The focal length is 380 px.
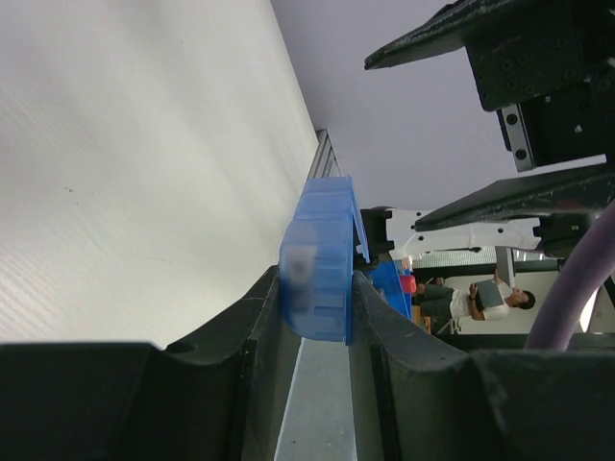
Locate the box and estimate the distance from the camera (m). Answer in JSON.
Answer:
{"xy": [317, 254], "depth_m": 0.116}

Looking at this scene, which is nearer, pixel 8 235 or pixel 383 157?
pixel 8 235

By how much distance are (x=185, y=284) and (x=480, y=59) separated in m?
0.30

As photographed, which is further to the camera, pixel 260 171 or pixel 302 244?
pixel 260 171

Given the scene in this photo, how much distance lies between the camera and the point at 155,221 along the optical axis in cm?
32.4

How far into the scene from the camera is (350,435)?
2.474ft

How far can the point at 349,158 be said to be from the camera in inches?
33.71

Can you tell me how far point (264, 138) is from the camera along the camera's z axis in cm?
53.7

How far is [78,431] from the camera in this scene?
3.1cm

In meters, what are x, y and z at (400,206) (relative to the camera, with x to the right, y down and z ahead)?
(0.213, -0.061, 0.909)

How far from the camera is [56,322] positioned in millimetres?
235

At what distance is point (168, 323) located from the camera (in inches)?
12.84

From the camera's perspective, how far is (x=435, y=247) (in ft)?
1.69

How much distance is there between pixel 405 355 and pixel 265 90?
54.6 cm

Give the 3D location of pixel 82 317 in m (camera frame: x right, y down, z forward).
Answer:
(-0.156, 0.058, 0.251)

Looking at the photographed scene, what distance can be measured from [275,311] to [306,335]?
2.8cm

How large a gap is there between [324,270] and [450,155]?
2.467 ft

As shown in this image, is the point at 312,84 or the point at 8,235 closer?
the point at 8,235
